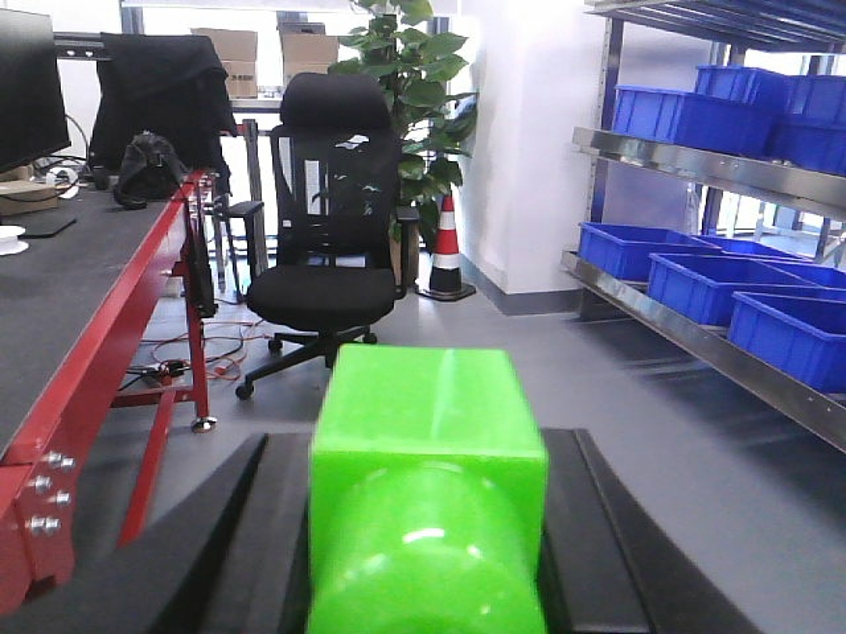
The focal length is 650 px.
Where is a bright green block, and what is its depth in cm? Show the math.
Pixel: (426, 436)
Edge pixels: (309, 488), (546, 490)
Size in pixels = √((546 - 309)² + (490 - 488)²) = 237 px
Real size ≈ 3.1 cm
Distance = focal length × real size / size in pixels = 650 × 3.1 / 237 = 8.5 cm
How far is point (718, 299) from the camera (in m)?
1.986
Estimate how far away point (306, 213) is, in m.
2.374
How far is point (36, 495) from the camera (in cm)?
61.6
